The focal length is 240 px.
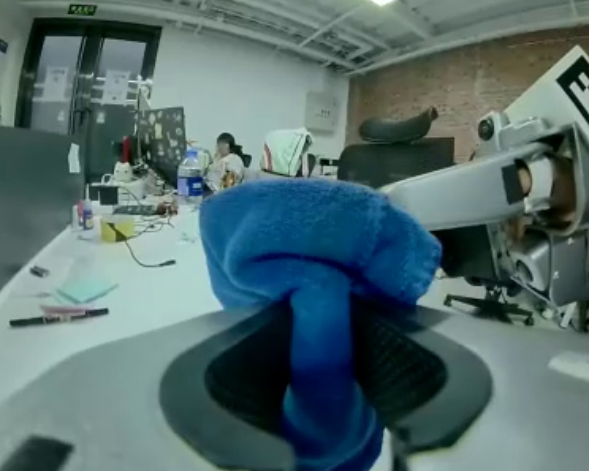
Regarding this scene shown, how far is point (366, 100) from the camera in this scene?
3338 millimetres

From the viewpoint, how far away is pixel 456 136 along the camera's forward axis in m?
2.197

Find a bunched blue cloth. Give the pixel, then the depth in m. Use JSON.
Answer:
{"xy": [315, 255], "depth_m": 0.093}

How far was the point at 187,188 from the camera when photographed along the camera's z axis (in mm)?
549

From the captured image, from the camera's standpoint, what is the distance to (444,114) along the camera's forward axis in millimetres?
2266

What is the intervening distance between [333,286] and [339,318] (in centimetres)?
1.4

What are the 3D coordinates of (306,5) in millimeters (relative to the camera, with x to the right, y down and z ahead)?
(92, -2633, 1949)

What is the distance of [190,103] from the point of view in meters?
2.844

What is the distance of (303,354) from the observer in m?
0.103

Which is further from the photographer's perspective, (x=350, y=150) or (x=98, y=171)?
(x=98, y=171)

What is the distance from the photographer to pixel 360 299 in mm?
98

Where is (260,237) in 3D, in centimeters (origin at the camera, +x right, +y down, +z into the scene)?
(-1.3, 0.1, 9.4)

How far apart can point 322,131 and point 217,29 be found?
2375mm

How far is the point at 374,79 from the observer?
3.126 meters

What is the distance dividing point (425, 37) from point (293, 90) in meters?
2.146

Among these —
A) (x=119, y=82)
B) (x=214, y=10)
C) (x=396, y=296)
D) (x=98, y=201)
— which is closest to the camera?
(x=396, y=296)

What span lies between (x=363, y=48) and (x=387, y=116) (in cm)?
111.1

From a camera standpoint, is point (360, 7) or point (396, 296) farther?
point (360, 7)
